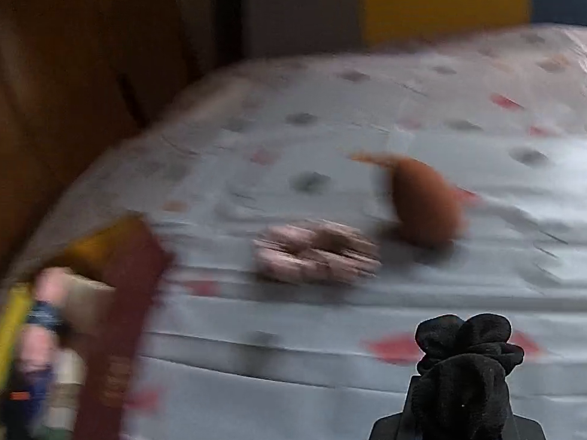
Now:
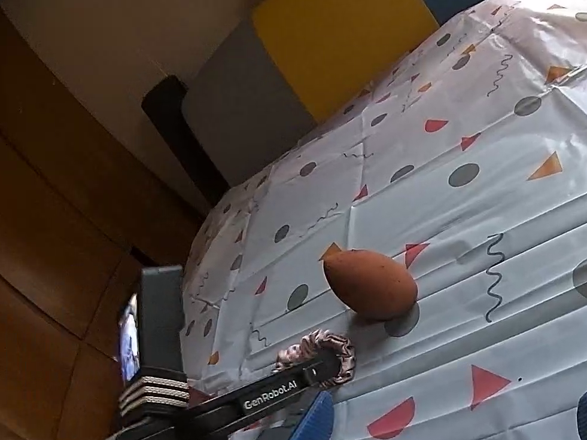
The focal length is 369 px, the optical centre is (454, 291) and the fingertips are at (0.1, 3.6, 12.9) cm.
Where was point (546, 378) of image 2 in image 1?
[583, 362]
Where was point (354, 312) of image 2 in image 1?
[397, 224]
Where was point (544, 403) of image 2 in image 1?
[577, 383]
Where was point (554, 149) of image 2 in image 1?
out of view
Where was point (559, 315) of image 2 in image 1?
out of view
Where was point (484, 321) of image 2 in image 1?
[529, 289]
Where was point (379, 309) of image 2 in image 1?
[424, 232]
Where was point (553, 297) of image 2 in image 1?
out of view
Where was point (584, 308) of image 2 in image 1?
out of view
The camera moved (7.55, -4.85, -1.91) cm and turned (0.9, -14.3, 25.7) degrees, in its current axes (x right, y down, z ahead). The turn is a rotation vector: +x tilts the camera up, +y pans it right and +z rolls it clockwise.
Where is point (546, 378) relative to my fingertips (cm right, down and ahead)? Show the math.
Match in image 1: (583, 362)
Lens distortion: small
Corrected for the turn = (583, 362) rotated by (-0.9, 14.3, -25.7) degrees = (720, 284)
Parallax in x = 720 − 546 = 174 px
Pixels from centre = 720 − 454 = 266 px
Depth = (focal length × move right − pixels from centre × move ahead) ÷ parallax = (369 × 7.55 − 266 × (-1.91)) ÷ 174 = (2785.95 − (-508.06)) ÷ 174 = 3294.01 ÷ 174 = 18.9 cm
Right of the camera ≈ 4.9 cm
Down from the camera ≈ 4.7 cm
Offset = (right, down, depth) − fingertips = (4.9, 4.7, 18.9) − (0.1, 3.6, 12.9) = (4.8, 1.1, 6.0) cm
Between the fingers? no
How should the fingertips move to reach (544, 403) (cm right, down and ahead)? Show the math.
Match in image 1: (577, 383)
Lens distortion: small
Corrected for the turn = (577, 383) rotated by (-0.9, 14.3, -25.7) degrees = (724, 308)
Parallax in x = 724 − 544 = 180 px
Pixels from centre = 724 − 454 = 270 px
Depth = (focal length × move right − pixels from centre × move ahead) ÷ parallax = (369 × 7.55 − 270 × (-1.91)) ÷ 180 = (2785.95 − (-515.7)) ÷ 180 = 3301.65 ÷ 180 = 18.3 cm
Right of the camera ≈ 4.8 cm
Down from the camera ≈ 5.9 cm
Offset = (right, down, depth) − fingertips = (4.8, 5.9, 18.3) − (0.1, 3.6, 12.9) = (4.7, 2.3, 5.4) cm
Between the fingers? no
